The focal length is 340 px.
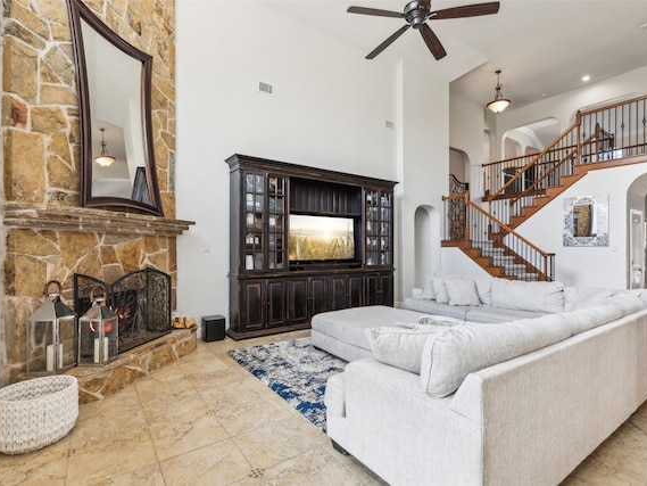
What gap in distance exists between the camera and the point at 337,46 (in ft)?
21.0

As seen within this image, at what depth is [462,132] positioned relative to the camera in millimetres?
9499

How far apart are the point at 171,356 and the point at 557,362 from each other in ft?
11.5

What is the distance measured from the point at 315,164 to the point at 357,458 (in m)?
4.96

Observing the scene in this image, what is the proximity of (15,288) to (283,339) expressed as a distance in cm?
280

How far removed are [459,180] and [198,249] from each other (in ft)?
26.3

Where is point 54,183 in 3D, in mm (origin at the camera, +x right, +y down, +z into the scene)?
(-2393, -526, 3128)

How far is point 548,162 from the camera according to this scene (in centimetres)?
865

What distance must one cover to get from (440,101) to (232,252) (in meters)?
6.05

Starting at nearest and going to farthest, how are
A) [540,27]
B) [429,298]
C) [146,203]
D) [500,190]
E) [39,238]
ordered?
[39,238], [146,203], [429,298], [540,27], [500,190]

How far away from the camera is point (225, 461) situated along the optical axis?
6.64 ft

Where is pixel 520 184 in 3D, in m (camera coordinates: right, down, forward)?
(5.39, -1.59, 9.24)

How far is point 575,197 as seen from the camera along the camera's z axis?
6764 millimetres

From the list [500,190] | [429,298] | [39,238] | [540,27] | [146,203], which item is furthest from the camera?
[500,190]

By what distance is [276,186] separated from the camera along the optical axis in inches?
199

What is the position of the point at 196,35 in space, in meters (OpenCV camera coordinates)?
(-1.78, -2.91, 4.89)

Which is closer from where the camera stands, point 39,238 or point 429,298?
point 39,238

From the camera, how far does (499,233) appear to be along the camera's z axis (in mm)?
8113

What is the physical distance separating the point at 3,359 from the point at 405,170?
661 cm

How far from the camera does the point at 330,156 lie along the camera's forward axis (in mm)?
6268

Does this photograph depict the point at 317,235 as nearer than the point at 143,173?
No

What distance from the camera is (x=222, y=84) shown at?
512cm

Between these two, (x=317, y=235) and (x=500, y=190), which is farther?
(x=500, y=190)
